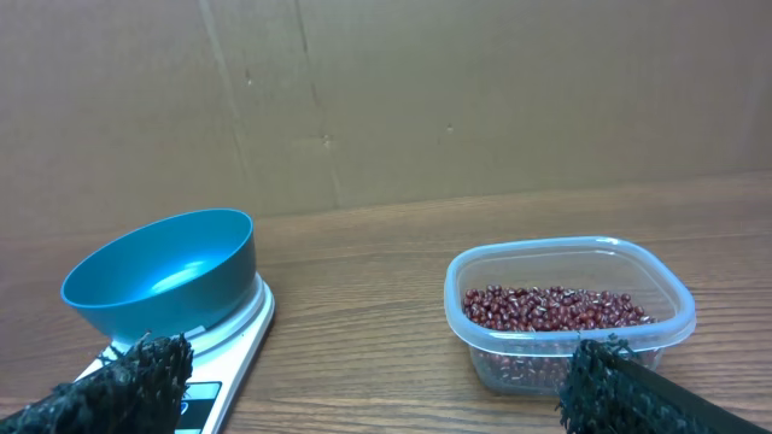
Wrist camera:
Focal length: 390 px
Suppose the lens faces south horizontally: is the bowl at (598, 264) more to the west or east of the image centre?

West

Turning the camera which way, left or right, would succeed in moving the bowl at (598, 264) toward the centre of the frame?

Right

